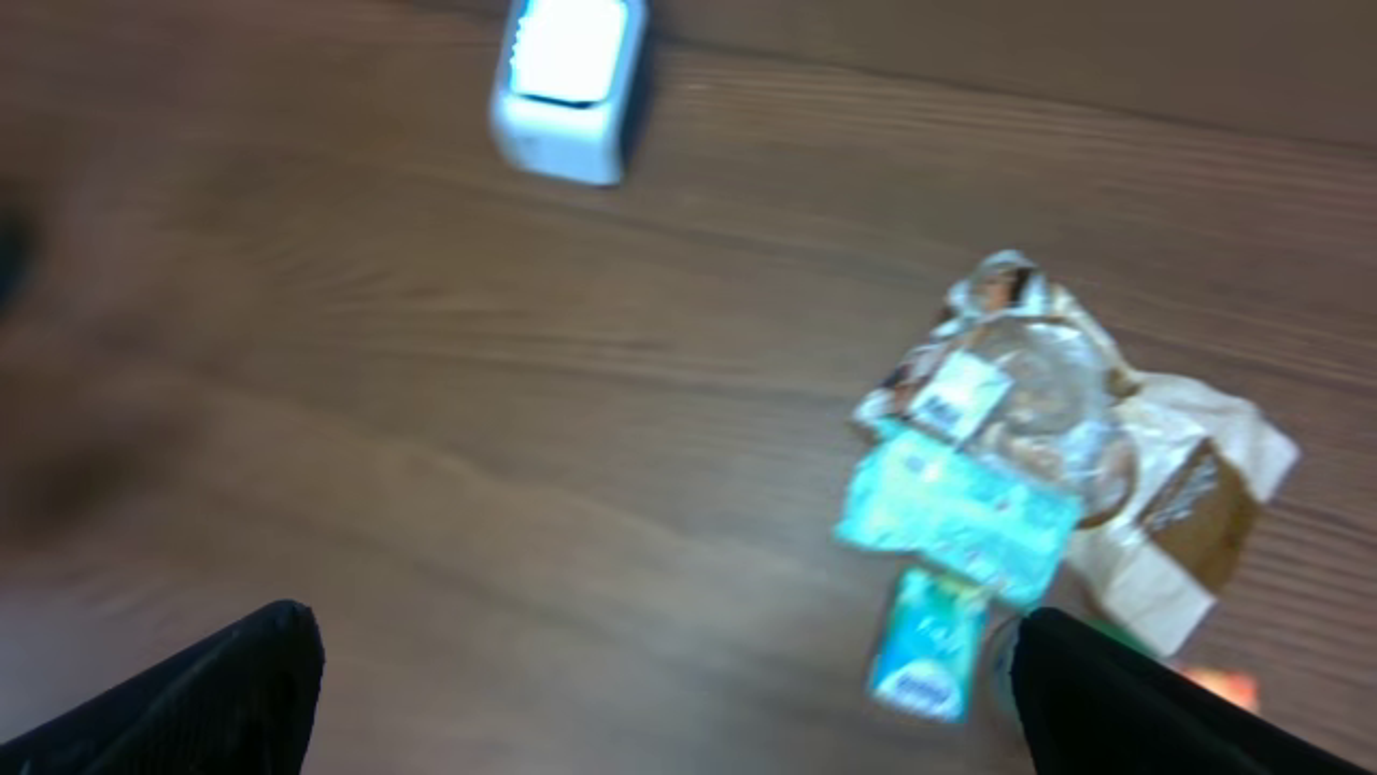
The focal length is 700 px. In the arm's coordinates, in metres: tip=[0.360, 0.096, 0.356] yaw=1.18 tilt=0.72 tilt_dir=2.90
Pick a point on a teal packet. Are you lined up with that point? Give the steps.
Teal packet: pixel (930, 646)
Going straight down, the gripper lands at: (759, 600)
Gap right in the picture ≈ 0.097 m
Gap up in the picture ≈ -0.024 m
Picture right, in the arm's axes = (cos(yaw), sin(yaw)) = (cos(1.18), sin(1.18)) = (0.381, 0.925)
Picture up, in the arm's axes = (-sin(yaw), cos(yaw)) = (-0.925, 0.381)
Move = gap right × picture right + gap up × picture up = 0.097 × (0.381, 0.925) + (-0.024) × (-0.925, 0.381) = (0.059, 0.081) m
Goal = tip + move = (0.360, 0.096) + (0.059, 0.081) = (0.419, 0.177) m
Distance to move = √(0.059² + 0.081²) = 0.100 m
Lined up (within 0.02 m)? 0.100 ≥ 0.02, so no
